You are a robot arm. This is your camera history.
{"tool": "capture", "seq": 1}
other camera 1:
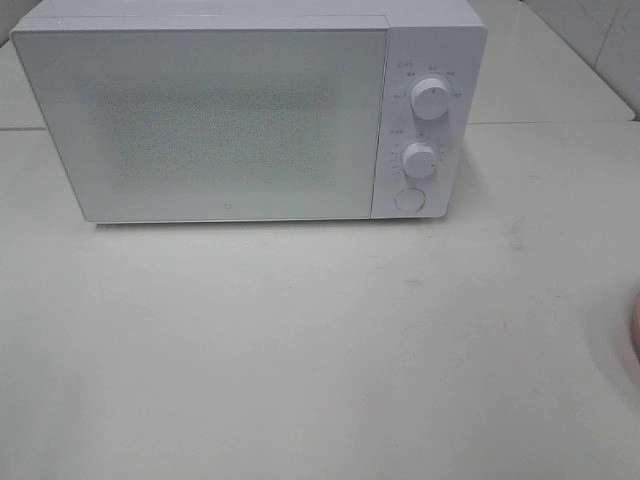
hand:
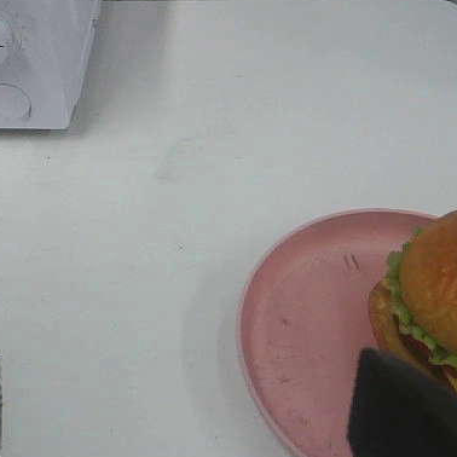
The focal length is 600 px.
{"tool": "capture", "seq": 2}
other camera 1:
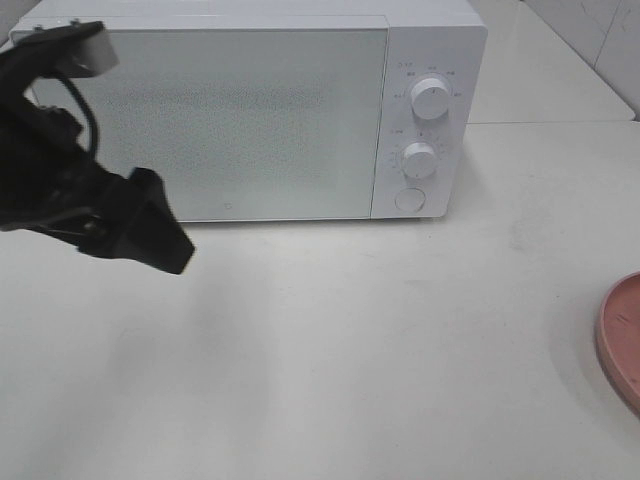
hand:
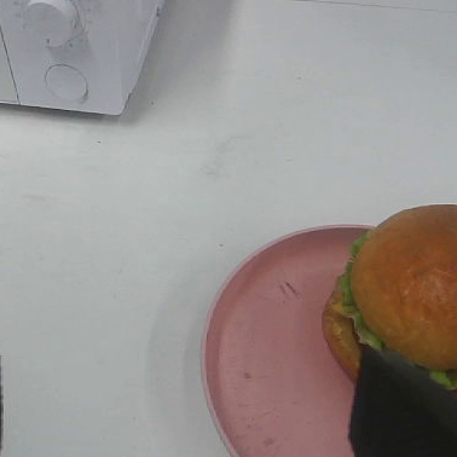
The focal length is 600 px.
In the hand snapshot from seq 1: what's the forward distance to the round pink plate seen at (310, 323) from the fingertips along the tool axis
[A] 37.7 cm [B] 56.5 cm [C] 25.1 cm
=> C
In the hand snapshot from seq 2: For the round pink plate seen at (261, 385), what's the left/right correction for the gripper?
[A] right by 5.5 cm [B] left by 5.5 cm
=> A
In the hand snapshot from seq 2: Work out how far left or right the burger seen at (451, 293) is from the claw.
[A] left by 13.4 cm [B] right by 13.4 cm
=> B
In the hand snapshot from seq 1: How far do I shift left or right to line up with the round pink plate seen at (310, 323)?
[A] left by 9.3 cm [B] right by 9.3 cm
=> B
